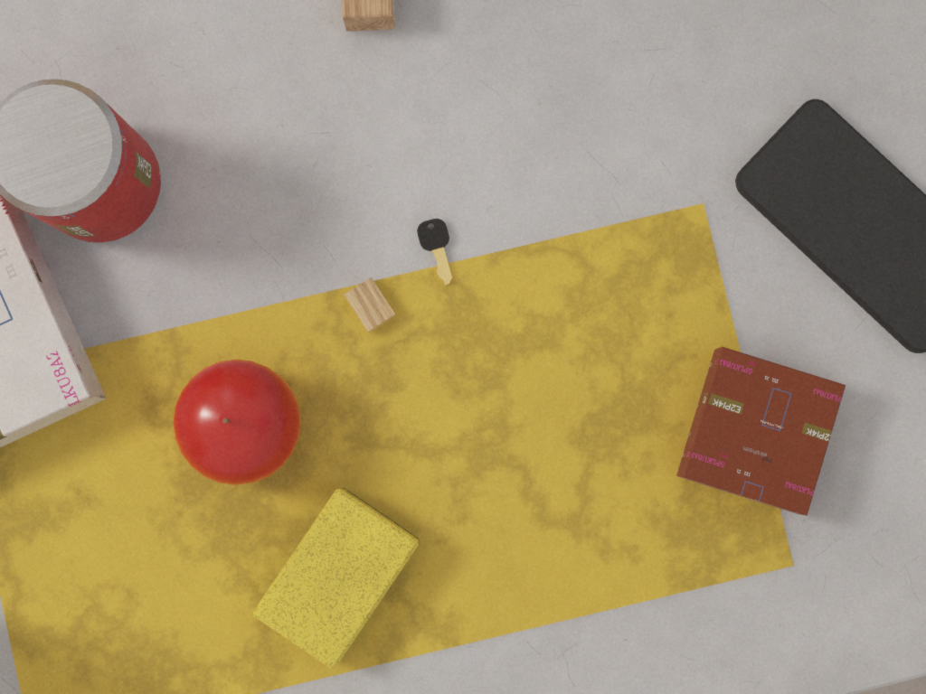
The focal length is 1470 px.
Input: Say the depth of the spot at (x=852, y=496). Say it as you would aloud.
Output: eighty-eight centimetres
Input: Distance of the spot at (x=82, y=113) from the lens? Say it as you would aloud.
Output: seventy-eight centimetres
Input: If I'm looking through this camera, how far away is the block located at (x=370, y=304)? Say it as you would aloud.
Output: eighty-seven centimetres
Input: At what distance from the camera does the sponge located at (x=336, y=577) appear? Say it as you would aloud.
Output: eighty-five centimetres
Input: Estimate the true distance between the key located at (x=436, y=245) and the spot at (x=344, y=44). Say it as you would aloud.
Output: fourteen centimetres
